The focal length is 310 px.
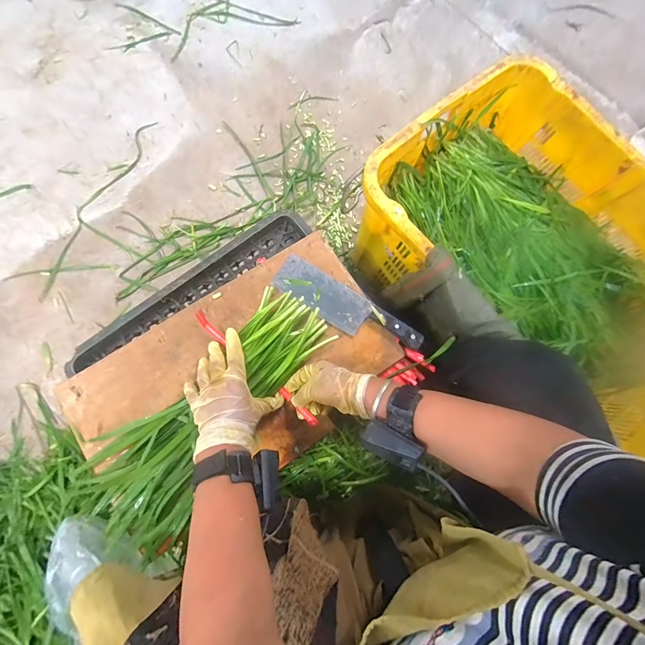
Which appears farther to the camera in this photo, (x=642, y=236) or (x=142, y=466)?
(x=642, y=236)

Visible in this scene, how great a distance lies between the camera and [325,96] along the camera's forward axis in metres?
1.06

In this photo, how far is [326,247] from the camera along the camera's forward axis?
1.880 feet

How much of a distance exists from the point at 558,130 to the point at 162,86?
3.775 ft

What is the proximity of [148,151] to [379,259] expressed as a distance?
0.79m

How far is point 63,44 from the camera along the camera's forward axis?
1037 mm

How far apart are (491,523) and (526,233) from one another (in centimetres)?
60.3

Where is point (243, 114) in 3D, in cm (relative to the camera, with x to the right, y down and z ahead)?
(-25.5, -67.2, 101.7)

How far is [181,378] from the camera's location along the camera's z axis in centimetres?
51.4

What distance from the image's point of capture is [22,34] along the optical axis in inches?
40.95

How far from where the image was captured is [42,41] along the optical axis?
40.71 inches

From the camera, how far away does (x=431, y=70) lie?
1177mm

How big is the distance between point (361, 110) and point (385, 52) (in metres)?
0.30

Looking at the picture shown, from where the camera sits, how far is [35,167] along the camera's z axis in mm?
923

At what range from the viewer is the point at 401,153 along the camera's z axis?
59.7 cm

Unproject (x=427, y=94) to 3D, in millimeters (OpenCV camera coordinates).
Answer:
(374, -811, 1120)

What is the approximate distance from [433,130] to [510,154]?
0.802ft

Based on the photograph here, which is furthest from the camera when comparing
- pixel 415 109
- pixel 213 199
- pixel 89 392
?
pixel 415 109

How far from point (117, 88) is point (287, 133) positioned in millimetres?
569

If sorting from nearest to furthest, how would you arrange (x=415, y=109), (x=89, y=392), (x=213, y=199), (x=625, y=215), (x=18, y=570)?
1. (x=89, y=392)
2. (x=18, y=570)
3. (x=625, y=215)
4. (x=213, y=199)
5. (x=415, y=109)

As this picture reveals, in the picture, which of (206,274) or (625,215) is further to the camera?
(625,215)

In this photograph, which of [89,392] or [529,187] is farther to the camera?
[529,187]

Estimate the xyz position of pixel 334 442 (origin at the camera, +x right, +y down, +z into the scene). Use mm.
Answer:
(26, 249, 651)
